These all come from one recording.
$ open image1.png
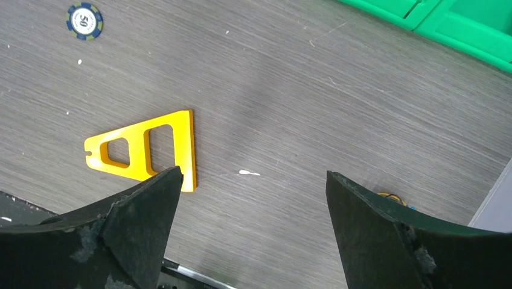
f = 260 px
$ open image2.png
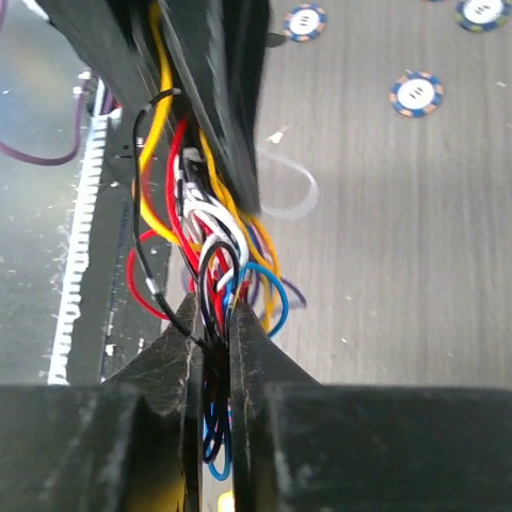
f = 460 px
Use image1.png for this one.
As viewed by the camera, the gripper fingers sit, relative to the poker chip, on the right.
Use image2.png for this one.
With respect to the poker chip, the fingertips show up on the left side of the frame.
